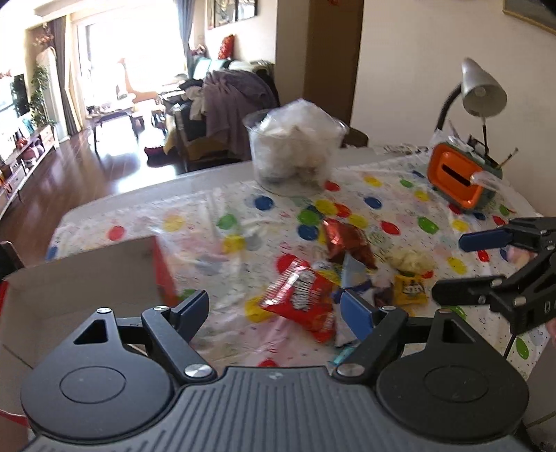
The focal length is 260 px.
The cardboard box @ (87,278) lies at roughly 297 mm from the camera.
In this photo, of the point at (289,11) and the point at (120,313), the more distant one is the point at (289,11).
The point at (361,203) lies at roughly 561 mm from the camera.
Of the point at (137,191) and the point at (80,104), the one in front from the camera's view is the point at (137,191).
